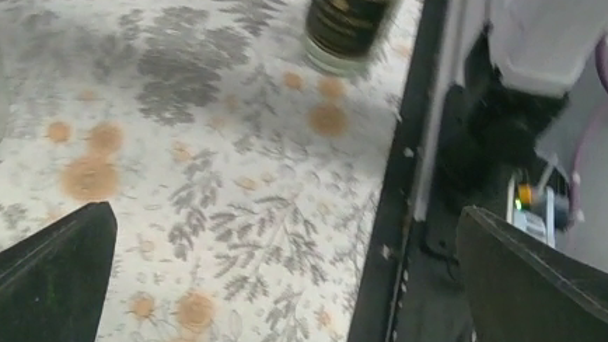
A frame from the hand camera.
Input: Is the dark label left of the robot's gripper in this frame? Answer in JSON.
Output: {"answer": false}
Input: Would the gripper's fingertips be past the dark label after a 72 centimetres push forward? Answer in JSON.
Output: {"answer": true}
